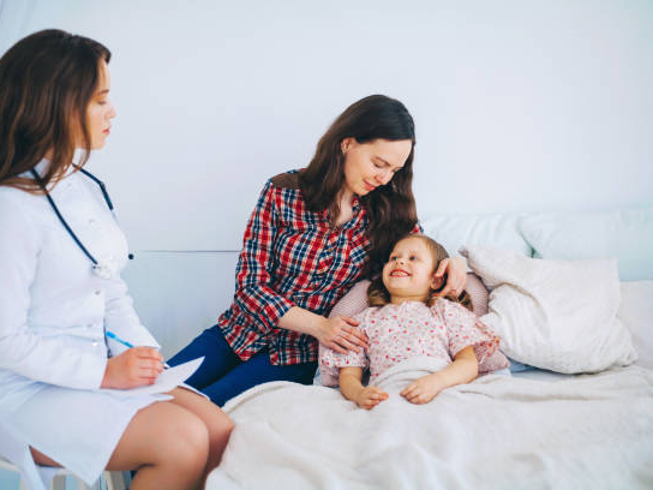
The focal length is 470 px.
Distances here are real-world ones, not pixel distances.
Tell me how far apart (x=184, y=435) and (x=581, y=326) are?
48.0 inches

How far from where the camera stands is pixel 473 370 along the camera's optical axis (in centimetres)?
132

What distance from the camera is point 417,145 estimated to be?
79.9 inches

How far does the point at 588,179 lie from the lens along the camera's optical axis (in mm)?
2057

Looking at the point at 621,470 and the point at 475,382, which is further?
the point at 475,382

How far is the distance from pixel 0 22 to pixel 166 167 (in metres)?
0.73

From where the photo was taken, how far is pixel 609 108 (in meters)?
2.01

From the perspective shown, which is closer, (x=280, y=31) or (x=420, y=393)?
(x=420, y=393)

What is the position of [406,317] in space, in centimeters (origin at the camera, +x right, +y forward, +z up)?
(24, 143, -22)

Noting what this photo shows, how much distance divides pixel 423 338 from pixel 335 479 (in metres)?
0.59

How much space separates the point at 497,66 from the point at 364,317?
126cm

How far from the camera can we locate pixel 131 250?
2024 millimetres

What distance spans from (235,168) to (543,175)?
1.32 metres

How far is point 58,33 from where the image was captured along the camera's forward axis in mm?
930

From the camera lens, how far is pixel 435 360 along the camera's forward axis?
1.31 m

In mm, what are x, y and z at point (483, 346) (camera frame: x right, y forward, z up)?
(461, 1404, -299)

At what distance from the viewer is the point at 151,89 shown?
1921mm

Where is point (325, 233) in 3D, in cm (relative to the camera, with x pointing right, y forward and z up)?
(0, 156, 4)

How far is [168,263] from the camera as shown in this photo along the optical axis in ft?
6.56

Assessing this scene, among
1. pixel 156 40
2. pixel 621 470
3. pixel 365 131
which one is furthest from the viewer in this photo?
pixel 156 40

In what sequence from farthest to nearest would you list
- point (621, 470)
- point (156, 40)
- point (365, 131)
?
point (156, 40)
point (365, 131)
point (621, 470)

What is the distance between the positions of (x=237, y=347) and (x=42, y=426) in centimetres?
71

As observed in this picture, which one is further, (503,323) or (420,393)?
(503,323)
